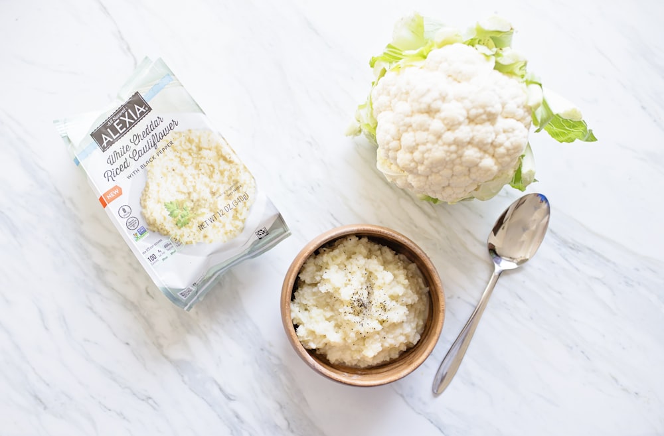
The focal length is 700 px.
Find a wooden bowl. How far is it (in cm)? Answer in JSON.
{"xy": [403, 358], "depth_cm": 60.5}
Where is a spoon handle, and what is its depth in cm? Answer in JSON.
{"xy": [463, 339], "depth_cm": 63.4}
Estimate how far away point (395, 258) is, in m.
0.61
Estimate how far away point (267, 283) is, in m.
0.63
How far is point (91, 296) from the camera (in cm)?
62.7
